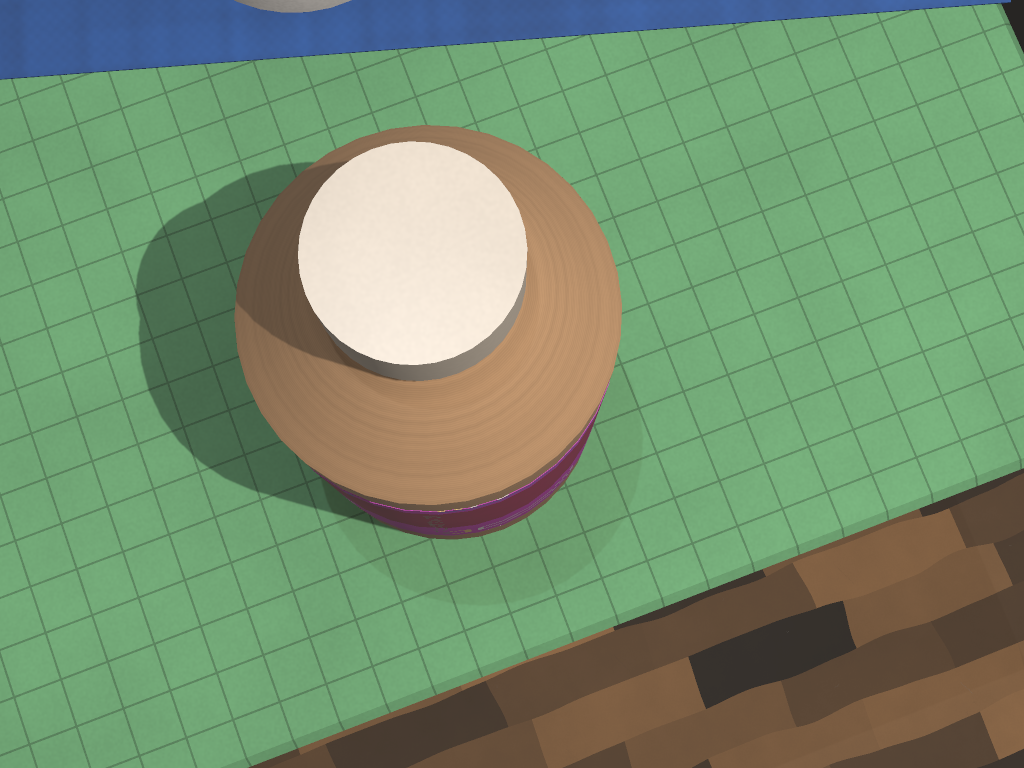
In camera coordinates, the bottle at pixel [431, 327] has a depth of 20.6 cm.
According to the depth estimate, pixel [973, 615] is 100.1 cm from the camera.
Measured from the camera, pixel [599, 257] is 24.3 cm away.
